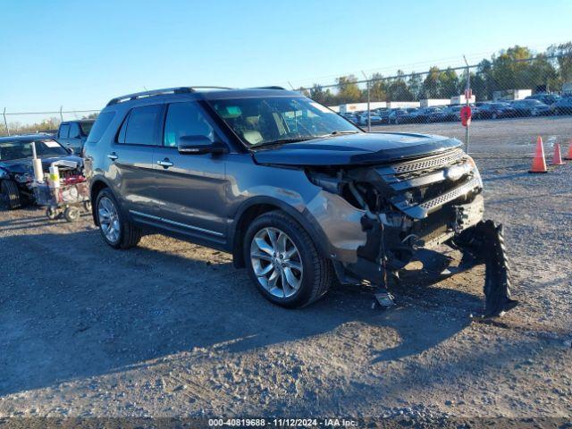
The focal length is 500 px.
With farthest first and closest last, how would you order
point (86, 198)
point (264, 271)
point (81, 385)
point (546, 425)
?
point (86, 198), point (264, 271), point (81, 385), point (546, 425)

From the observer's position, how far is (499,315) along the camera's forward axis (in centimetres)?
404

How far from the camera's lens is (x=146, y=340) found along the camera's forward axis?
13.6 feet

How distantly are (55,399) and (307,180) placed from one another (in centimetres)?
241

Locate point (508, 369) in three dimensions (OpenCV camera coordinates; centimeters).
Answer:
(148, 103, 336)

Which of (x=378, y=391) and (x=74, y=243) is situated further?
(x=74, y=243)

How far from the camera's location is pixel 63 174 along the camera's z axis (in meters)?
10.1

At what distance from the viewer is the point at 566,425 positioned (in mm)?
2791

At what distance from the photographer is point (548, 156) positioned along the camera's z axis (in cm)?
1367

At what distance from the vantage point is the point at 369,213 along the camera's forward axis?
3.88 m

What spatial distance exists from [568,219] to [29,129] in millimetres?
40893

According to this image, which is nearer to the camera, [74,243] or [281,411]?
[281,411]

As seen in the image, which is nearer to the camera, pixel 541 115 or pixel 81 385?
pixel 81 385

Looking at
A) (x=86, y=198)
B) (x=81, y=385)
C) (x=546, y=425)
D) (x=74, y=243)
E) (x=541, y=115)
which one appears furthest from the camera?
(x=541, y=115)

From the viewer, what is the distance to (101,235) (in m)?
7.46

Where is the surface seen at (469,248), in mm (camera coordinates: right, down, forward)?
(1720, 314, 4727)

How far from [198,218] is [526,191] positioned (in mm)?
6451

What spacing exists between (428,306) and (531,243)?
2334 mm

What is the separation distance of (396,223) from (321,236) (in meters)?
0.62

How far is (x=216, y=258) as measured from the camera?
6262 mm

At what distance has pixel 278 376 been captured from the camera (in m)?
3.48

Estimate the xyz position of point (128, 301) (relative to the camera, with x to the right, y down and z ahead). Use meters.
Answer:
(-1.56, 0.86, 5.00)

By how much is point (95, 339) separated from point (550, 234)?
211 inches
